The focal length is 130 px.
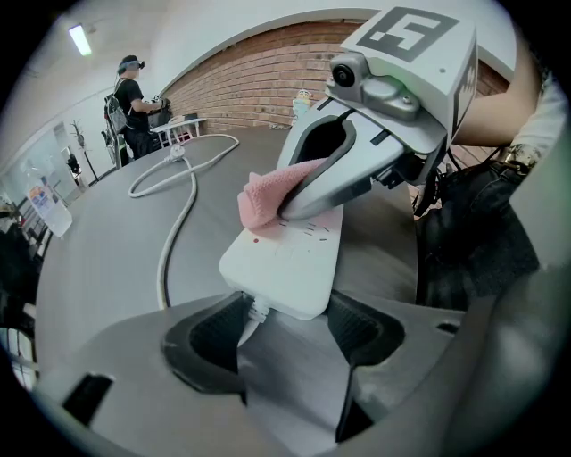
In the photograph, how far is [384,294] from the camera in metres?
0.110

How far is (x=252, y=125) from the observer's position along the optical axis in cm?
96.6

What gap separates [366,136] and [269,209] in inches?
4.07

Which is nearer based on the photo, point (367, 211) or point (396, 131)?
point (396, 131)

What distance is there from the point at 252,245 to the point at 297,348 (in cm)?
8.8

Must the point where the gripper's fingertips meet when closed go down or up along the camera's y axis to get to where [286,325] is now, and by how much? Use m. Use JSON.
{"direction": "down", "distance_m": 0.025}

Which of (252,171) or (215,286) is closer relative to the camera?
(215,286)

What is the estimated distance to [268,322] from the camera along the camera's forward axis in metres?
0.093

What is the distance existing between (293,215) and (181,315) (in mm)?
106

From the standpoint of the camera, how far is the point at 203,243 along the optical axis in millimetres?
136

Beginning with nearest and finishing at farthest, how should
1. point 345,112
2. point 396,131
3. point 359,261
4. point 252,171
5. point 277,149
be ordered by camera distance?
1. point 396,131
2. point 345,112
3. point 359,261
4. point 252,171
5. point 277,149

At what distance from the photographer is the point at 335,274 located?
12.4cm

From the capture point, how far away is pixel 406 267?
13.2 cm

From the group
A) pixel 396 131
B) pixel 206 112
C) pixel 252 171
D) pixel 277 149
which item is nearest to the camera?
pixel 396 131

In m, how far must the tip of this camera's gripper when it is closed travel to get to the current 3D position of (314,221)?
0.065

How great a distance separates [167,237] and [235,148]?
0.336m

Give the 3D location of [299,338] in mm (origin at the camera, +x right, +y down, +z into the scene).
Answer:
(11, 87, 86)

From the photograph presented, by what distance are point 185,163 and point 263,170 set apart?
0.210 metres

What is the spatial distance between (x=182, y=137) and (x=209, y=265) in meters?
2.032

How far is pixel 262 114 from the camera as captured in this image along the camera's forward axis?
0.854 m

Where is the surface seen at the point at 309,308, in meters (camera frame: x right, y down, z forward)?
(0.015, 0.052, 0.077)

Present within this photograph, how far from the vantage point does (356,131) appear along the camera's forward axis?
0.312 ft

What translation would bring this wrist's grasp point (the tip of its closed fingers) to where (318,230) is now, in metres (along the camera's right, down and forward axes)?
(0.023, -0.050, 0.013)

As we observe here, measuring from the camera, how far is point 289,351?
0.259 feet

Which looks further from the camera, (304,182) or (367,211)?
(367,211)

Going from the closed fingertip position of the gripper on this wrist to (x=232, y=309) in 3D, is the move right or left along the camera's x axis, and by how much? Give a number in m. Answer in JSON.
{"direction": "left", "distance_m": 0.032}

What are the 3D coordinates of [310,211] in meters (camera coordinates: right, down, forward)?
(0.022, -0.013, 0.118)
